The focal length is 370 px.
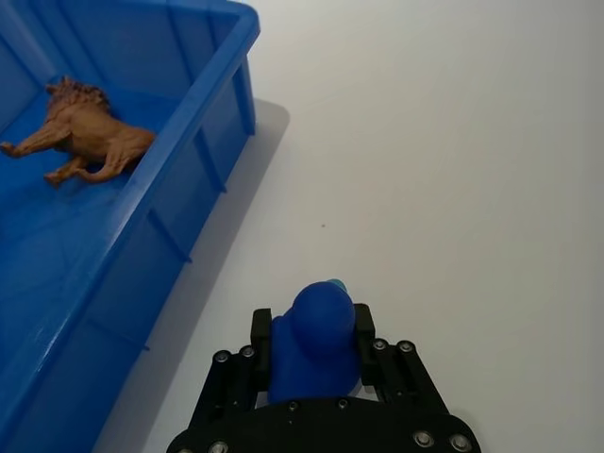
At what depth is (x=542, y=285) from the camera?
7.39 inches

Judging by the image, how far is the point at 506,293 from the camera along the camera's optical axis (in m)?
0.186

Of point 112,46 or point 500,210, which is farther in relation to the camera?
point 112,46

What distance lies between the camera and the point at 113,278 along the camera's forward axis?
138mm

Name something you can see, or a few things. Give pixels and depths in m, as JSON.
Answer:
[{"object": "blue box", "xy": [203, 105], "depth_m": 0.161}, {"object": "small rounded blue toy", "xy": [314, 343], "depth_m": 0.153}, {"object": "reddish-brown shaggy doll", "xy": [83, 131], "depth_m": 0.208}]

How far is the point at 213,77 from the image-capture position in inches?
6.59

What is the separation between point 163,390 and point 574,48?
1.188 feet

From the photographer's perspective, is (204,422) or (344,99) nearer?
(204,422)

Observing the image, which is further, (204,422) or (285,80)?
(285,80)

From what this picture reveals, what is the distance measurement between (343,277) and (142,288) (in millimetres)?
96

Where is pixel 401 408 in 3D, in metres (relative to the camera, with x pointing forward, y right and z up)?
(0.110, 0.030, -0.054)

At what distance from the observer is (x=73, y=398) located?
0.133 meters

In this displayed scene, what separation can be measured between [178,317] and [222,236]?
0.049 meters

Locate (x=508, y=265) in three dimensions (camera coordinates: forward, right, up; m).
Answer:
(0.194, 0.109, -0.020)

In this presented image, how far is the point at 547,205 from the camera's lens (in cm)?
21.2

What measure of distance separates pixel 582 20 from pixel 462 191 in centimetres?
21.4

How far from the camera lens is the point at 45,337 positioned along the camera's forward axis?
0.364 ft

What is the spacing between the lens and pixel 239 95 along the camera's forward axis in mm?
208
